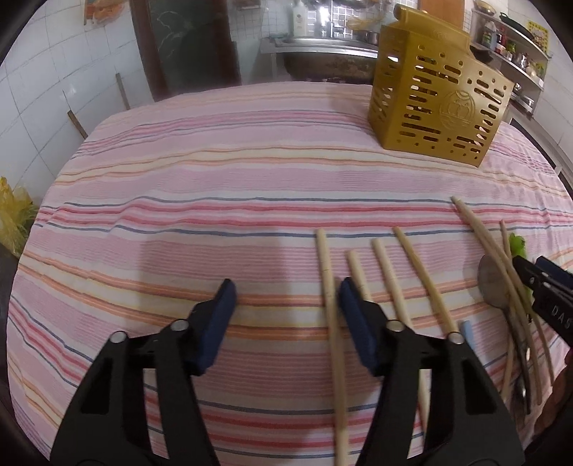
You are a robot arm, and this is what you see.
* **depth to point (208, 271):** 12.7 centimeters
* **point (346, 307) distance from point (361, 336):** 2.5 centimeters
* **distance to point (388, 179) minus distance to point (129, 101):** -96.4 centimeters
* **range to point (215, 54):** 102.7 centimeters
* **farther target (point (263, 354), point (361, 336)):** Point (263, 354)
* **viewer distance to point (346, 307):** 10.2 centimeters
